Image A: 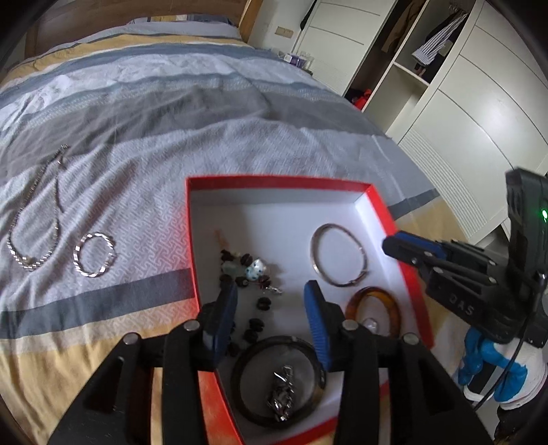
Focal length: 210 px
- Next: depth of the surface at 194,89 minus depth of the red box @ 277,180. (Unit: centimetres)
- 12.0 cm
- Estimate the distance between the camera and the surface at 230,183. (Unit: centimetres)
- 16.7 cm
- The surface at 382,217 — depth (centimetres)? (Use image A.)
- 21.8 cm
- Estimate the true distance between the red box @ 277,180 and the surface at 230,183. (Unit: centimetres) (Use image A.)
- 4.3 cm
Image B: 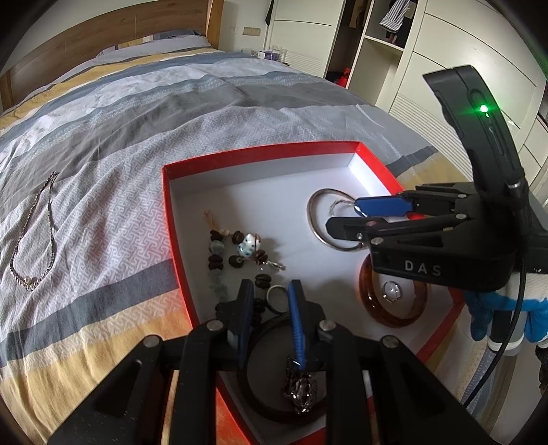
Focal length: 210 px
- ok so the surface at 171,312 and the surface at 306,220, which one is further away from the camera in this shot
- the surface at 306,220
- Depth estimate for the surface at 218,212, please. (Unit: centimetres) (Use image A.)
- 18.0 cm
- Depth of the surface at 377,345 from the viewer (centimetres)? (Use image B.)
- 6.5 cm
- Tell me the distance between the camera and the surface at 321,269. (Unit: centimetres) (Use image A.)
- 19.1 cm
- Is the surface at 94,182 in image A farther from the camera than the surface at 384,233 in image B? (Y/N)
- Y
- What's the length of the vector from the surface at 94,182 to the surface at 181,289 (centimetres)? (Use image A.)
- 14.8 cm
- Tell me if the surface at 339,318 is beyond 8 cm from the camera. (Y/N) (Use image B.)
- Y
